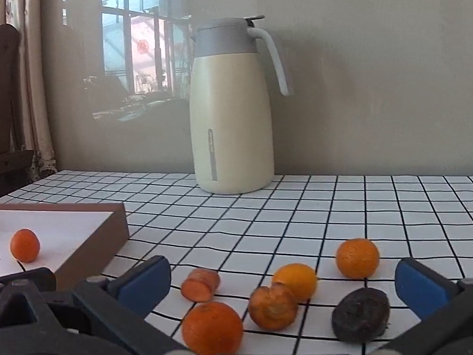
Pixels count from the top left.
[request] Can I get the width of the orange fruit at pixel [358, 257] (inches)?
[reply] Something like 1.5 inches.
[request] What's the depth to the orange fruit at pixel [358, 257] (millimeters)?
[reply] Looks like 293 millimeters.
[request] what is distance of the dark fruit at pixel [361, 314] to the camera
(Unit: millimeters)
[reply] Looks like 218 millimeters.
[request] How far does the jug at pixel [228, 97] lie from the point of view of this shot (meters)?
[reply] Looks like 0.502 meters.
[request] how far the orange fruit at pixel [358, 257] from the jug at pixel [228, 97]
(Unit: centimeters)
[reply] Estimated: 31.7 centimeters.
